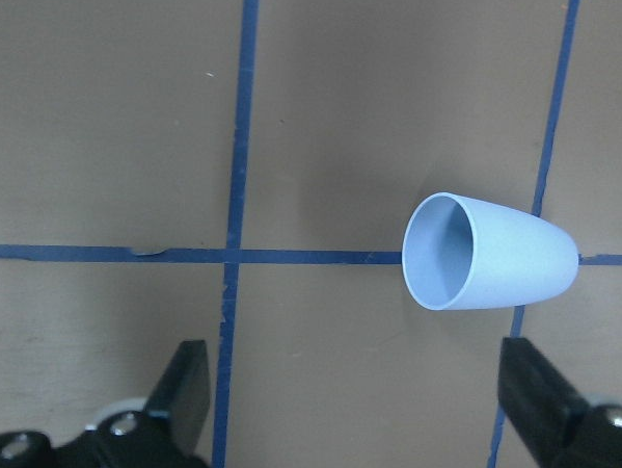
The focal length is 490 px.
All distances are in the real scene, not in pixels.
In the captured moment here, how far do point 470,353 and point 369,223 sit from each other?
0.479ft

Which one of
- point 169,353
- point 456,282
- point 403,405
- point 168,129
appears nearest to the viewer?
point 168,129

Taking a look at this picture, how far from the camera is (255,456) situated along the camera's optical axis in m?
0.36

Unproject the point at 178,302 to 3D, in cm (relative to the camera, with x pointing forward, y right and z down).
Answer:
(32.2, -8.8, 4.5)

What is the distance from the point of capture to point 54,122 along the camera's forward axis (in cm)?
28.3

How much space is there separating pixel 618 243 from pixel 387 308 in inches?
8.63

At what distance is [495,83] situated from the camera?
0.35 m

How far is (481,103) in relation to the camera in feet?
1.16

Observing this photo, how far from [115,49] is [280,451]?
29.7 centimetres

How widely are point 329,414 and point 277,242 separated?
0.14 m

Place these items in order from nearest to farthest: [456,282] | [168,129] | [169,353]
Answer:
[168,129] → [169,353] → [456,282]

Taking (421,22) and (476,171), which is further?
(476,171)

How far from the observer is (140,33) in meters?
0.29

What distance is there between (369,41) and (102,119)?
176mm

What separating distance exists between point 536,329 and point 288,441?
226mm

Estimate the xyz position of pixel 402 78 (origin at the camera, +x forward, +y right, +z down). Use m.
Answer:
(0.334, 0.063, -0.107)

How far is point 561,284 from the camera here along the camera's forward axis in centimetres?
32.9

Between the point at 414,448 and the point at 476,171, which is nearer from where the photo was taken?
the point at 476,171

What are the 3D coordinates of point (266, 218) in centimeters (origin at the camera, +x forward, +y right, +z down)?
(32.7, -3.0, -1.0)

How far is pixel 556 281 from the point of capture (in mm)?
324

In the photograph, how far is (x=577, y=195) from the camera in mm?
394

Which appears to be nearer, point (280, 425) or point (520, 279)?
point (520, 279)

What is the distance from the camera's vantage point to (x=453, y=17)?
0.34m
